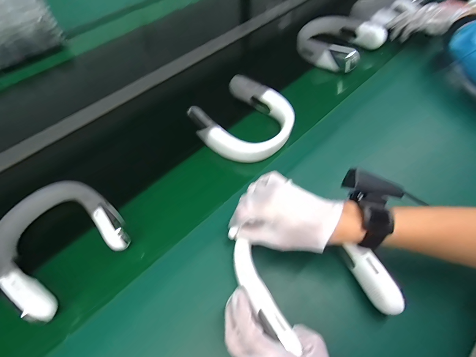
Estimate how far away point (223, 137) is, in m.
0.50
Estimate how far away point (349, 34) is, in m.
0.67
